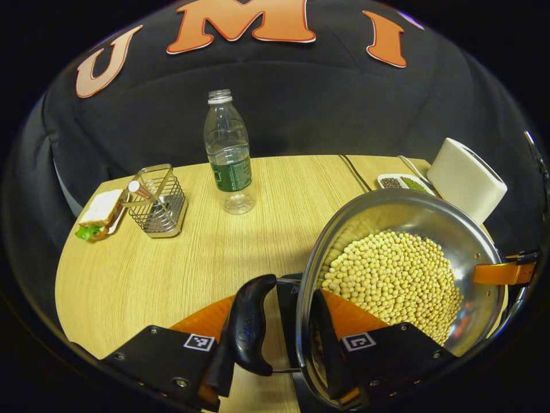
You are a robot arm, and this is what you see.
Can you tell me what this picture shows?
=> A fisheye view shows a gripper at a table with a metal pan of soybean-like beans, a clear bottle, a wire basket and a sandwich.
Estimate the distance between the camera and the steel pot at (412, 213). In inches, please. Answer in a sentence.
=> From the lens, the steel pot at (412, 213) is about 7.3 inches away.
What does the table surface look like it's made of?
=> Light-coloured wood
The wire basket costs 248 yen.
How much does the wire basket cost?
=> 248 yen
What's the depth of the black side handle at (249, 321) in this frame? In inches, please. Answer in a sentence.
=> In this image, the depth of the black side handle at (249, 321) is roughly 3.7 inches.
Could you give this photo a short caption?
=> Robot gripper at a tabletop
